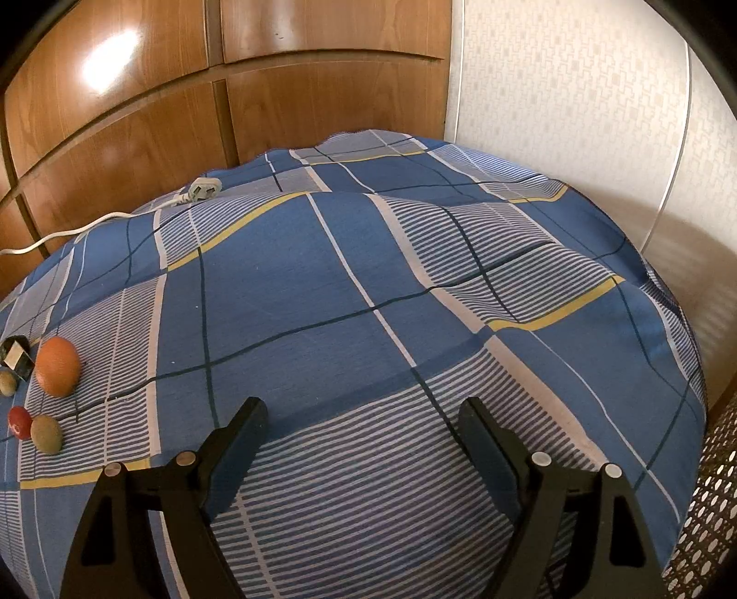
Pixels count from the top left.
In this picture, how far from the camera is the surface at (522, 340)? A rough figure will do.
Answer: 12cm.
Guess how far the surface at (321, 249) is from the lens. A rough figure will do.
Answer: 18cm.
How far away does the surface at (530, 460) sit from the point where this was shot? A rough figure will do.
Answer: 7cm.
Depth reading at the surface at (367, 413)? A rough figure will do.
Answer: 12cm.
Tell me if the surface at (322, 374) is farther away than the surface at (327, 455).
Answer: Yep.
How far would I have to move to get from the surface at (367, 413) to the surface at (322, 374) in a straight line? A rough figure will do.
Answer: 3cm.
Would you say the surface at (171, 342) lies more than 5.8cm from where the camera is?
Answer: Yep.
